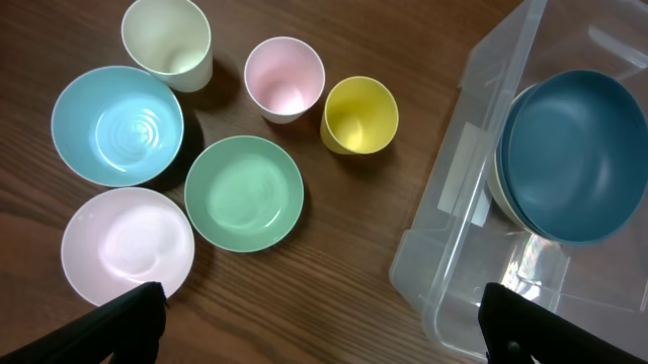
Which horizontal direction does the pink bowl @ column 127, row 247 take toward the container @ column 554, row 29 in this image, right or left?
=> Right.
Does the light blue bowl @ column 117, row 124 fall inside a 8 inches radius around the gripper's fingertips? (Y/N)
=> N.
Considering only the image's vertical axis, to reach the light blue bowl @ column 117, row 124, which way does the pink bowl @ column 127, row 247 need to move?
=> Up.
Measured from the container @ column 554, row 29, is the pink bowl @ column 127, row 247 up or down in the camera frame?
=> Down.
